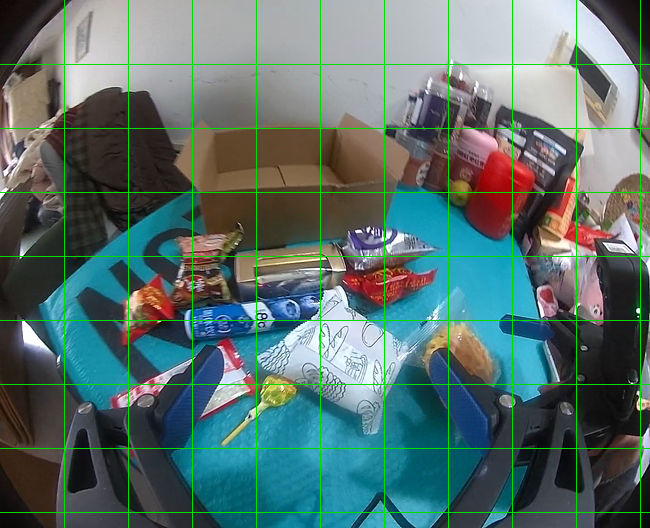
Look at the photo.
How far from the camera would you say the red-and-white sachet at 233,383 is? Its depth is about 17.8 cm.
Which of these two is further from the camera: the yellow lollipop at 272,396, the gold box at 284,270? the gold box
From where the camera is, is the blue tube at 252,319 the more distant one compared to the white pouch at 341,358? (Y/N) Y
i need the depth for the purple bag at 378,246 Estimated at 25.7 cm.
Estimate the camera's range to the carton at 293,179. 41.8 cm, roughly.
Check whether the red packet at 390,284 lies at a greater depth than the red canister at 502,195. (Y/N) N
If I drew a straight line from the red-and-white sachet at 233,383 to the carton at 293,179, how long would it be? approx 35.2 cm
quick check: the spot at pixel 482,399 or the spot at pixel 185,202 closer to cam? The spot at pixel 482,399, it seems.
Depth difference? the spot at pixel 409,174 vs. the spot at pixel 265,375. Roughly 23.2 cm.
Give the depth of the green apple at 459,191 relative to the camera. Looks like 42.8 cm.
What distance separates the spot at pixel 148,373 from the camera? Close to 17.1 cm.
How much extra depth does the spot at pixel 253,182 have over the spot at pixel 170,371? Estimated 22.8 cm.
